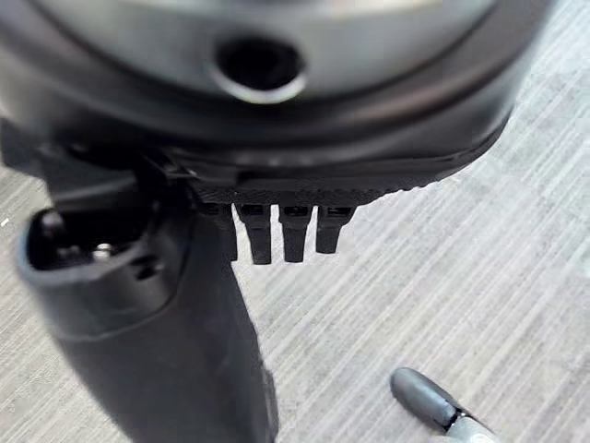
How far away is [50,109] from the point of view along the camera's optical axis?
0.044m

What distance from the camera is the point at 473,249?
604 millimetres

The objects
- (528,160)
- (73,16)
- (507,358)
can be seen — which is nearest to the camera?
(73,16)

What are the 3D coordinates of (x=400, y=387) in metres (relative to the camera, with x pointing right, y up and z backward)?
(0.206, -0.301, -0.539)

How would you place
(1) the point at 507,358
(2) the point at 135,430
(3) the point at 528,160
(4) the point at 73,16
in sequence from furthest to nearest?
(3) the point at 528,160
(1) the point at 507,358
(2) the point at 135,430
(4) the point at 73,16

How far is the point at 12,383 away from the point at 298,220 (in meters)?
0.841

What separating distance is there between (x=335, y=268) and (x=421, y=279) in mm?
185

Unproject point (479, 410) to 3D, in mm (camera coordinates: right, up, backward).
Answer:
(353, -340, -526)

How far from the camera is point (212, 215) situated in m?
0.095

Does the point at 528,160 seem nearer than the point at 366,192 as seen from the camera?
No

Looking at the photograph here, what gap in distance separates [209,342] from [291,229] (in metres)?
0.091

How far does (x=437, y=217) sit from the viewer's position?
2.051 feet

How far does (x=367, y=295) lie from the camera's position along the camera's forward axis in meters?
0.592

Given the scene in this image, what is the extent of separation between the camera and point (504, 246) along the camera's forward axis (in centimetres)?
60.3

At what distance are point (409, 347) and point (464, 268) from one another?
20.6 cm

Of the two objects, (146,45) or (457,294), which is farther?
(457,294)

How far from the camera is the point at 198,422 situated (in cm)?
7.4

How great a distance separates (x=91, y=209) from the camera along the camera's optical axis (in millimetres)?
53

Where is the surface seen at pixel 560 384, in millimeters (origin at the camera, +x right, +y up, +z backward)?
(521, -298, -532)

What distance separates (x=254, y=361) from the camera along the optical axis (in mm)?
83

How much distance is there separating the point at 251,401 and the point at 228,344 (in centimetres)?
2.5

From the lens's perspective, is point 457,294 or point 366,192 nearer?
point 366,192

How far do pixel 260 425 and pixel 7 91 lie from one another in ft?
0.334
